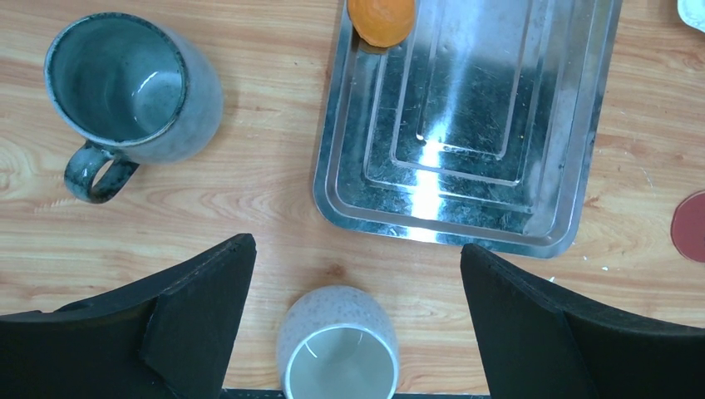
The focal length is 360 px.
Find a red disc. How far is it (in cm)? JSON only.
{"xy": [688, 218], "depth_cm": 37.6}
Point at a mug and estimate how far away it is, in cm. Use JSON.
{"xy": [135, 91], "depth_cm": 28.7}
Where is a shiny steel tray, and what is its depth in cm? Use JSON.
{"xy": [463, 112], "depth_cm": 33.5}
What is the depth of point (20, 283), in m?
0.291
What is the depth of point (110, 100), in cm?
26.9
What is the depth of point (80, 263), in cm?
29.7
